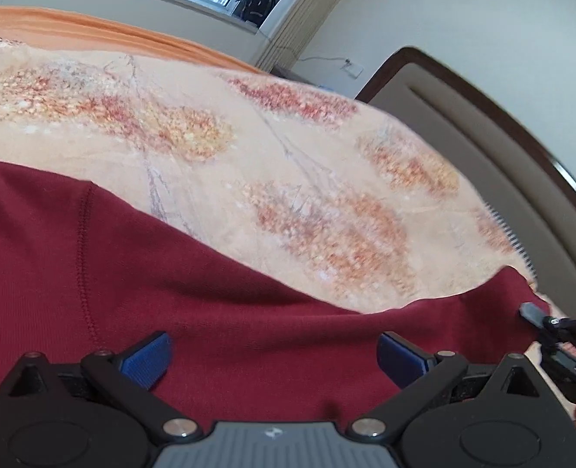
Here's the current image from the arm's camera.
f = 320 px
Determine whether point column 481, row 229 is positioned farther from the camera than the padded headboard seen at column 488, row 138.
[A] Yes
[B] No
[B]
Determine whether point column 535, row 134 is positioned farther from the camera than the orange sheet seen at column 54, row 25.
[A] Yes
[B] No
[A]
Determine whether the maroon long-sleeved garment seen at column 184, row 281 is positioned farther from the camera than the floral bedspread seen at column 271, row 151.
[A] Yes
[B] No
[B]
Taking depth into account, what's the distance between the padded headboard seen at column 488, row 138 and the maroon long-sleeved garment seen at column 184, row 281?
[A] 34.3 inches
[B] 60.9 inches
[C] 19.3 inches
[B]
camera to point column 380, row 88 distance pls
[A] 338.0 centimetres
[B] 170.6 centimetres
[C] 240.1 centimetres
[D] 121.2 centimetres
[B]
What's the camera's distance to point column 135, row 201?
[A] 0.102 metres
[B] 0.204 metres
[B]
